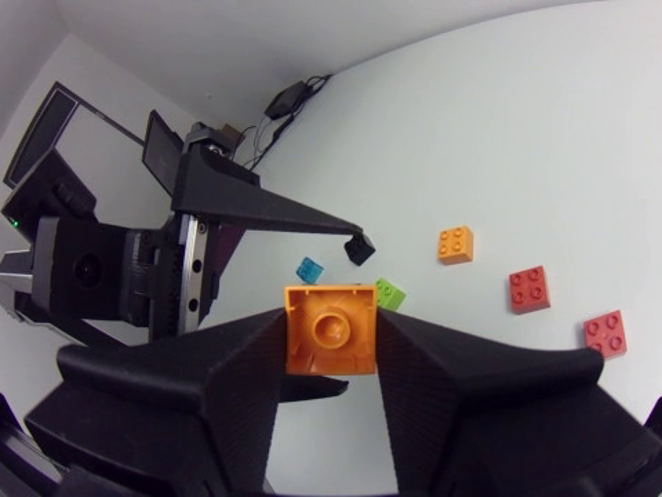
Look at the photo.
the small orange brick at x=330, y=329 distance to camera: 4.2 inches
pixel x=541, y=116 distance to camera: 11.2 inches
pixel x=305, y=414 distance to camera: 13.8 inches
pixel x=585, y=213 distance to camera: 8.3 inches
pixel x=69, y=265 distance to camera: 3.9 inches
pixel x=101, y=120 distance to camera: 80.6 inches
